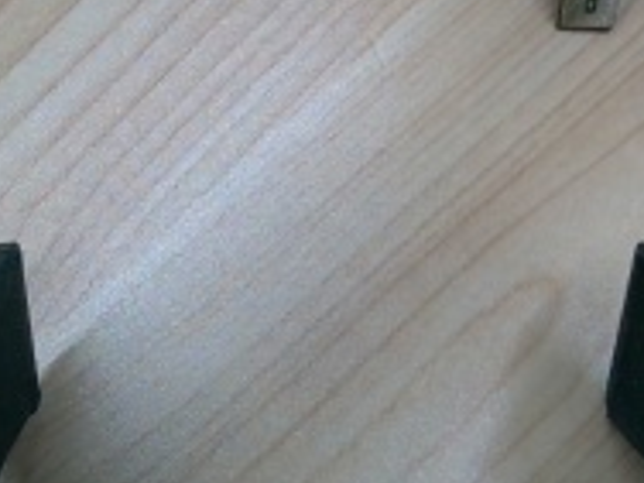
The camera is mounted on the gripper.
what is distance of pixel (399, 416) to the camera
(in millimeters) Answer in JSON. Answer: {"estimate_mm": 104}
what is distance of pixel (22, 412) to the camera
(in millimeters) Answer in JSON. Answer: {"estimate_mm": 88}
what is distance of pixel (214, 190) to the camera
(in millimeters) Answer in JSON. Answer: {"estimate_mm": 120}
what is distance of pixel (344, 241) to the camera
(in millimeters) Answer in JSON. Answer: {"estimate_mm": 117}
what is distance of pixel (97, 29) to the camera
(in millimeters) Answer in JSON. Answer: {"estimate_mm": 134}
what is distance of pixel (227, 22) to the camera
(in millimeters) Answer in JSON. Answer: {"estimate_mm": 137}
